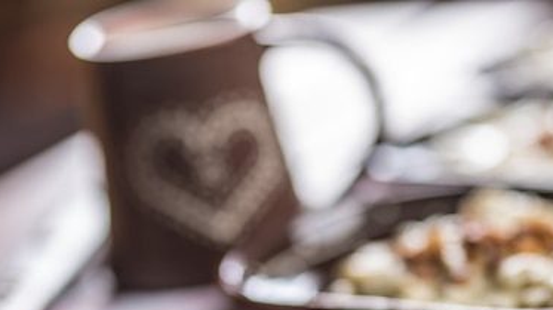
A grasp on the mug handle requires a jaw opening of about 41 millimetres.
